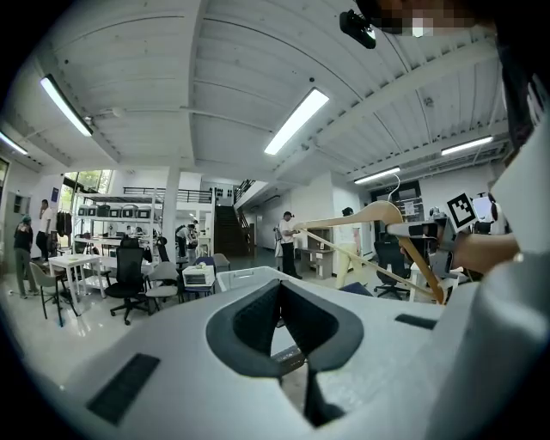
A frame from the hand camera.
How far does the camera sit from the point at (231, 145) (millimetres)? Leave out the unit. 2195
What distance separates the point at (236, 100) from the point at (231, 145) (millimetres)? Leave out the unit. 1010
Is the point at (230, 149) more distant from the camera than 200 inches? no
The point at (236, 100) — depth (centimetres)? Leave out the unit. 125.2
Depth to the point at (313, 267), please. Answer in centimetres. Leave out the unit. 355.0
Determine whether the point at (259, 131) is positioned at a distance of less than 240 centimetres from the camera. yes
